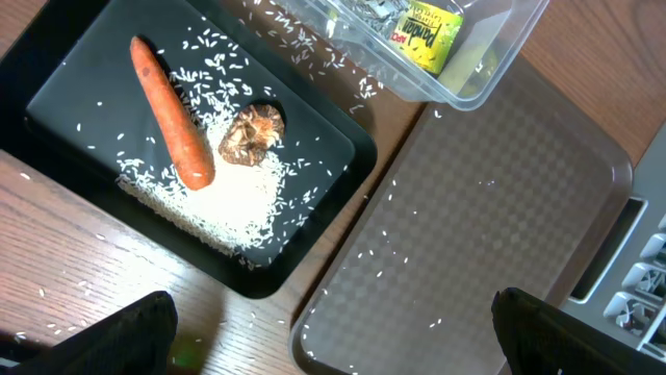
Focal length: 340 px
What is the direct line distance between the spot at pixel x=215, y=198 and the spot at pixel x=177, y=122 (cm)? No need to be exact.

Around 8 cm.

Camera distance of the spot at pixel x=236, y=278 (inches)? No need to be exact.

Around 13 in.

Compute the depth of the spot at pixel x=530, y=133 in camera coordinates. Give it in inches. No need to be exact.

Around 15 in.

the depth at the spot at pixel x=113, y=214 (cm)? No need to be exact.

Around 28 cm.

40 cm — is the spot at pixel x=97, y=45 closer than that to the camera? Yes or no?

Yes.

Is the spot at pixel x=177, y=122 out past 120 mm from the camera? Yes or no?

Yes.

